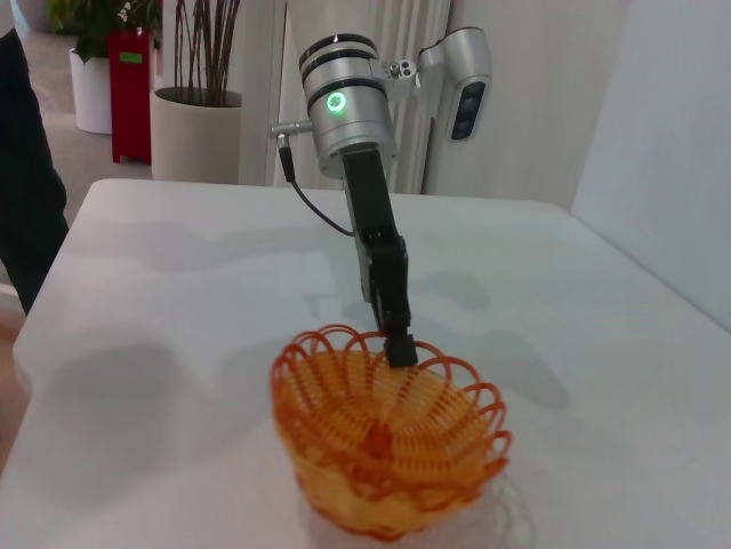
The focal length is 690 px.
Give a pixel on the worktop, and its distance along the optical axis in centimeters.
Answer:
[173,286], 58.3 centimeters

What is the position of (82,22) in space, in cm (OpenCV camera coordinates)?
(-131.9, -115.3, 317.8)

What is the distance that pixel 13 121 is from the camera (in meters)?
1.21

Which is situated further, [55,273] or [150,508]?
[55,273]

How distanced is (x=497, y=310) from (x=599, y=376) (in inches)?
4.53

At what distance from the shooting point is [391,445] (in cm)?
37.4

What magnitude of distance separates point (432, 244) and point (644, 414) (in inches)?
12.53

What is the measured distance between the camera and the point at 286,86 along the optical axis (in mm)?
1776

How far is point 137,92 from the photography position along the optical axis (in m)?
3.04

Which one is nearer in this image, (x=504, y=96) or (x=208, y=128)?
(x=504, y=96)

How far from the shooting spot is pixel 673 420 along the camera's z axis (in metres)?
0.49

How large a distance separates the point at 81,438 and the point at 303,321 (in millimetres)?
199

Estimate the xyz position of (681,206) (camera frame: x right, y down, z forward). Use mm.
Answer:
(318, -72, 720)

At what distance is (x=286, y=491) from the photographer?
0.38 metres

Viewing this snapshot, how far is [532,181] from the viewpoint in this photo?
1304 mm

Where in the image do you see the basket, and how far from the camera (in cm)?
[388,440], 37.7 cm

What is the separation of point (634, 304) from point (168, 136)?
1.87 m

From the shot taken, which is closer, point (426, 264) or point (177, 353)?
point (177, 353)

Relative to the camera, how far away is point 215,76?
7.485 feet
